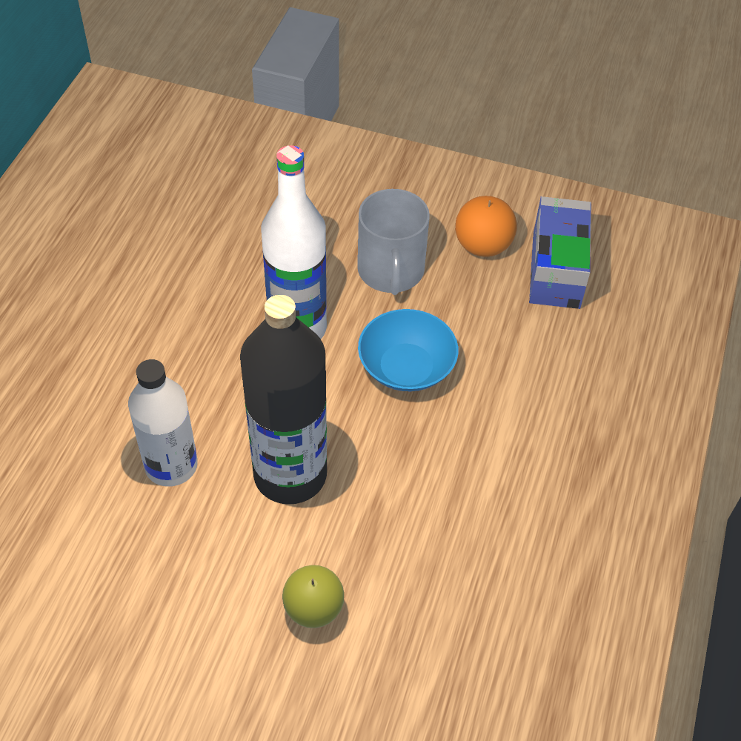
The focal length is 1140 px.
delta depth the spot at pixel x=330, y=249 vs the bottle at x=285, y=404, in m? No need to be exact. Digits only.
0.4
What's the range from the camera to the box at x=561, y=253, in m? No need to be exact. Digits only.
1.5
Is the spot at pixel x=140, y=657 less than 2 meters from the camera?
Yes
From where the camera is, is the bowl at x=407, y=350 the more distant one compared to the spot at pixel x=316, y=619?
Yes
From the viewpoint of this shot, is the spot at pixel x=151, y=411 under 2 meters away?
Yes
how about the spot at pixel x=551, y=166, is it farther than 1.4 meters from the camera
Yes
Tell me the distance from the viewpoint to the spot at pixel x=551, y=256. Answer in m. No need to be exact. Digits only.
1.5
What distance separates the spot at pixel x=258, y=465 from the camera, in m? No need to be exact. Digits only.
1.3
